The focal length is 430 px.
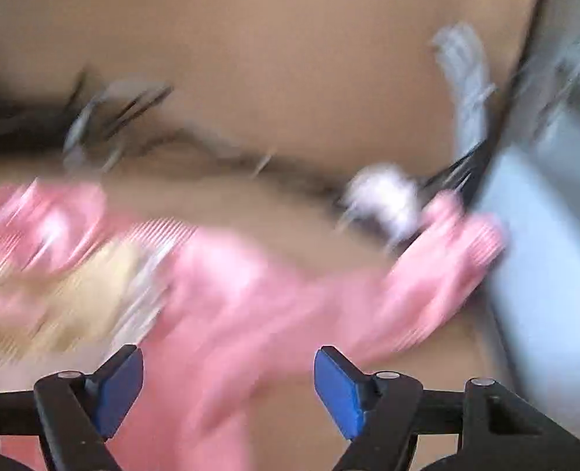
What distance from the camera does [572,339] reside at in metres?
0.20

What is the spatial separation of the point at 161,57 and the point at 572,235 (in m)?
0.36

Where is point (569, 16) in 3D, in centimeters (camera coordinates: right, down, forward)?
(19.7, -14.9, 22.3)

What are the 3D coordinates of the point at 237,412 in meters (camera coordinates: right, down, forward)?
(-0.026, 0.094, 0.217)

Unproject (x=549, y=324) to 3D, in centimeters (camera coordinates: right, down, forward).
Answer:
(16.0, 5.2, 22.7)

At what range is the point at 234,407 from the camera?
0.717 feet

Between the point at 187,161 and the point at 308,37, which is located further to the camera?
the point at 187,161

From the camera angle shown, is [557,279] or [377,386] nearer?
[377,386]

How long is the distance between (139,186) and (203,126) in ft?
0.27

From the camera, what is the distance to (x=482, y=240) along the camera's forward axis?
29.8cm

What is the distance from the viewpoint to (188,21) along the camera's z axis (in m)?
0.34

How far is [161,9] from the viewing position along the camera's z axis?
337 millimetres

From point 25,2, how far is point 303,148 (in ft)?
1.03

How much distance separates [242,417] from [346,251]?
0.18 meters

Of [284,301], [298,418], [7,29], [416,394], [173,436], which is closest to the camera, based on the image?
[416,394]

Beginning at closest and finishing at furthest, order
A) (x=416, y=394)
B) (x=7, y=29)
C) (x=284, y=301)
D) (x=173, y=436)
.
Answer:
(x=416, y=394), (x=173, y=436), (x=284, y=301), (x=7, y=29)

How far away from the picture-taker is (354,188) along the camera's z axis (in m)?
0.38

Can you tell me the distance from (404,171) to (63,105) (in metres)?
0.35

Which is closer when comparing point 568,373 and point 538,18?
point 568,373

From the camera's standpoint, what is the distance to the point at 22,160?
1.193 ft

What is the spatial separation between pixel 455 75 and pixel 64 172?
37.0cm

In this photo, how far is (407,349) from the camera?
28.1 cm

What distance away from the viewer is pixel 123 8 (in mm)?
334
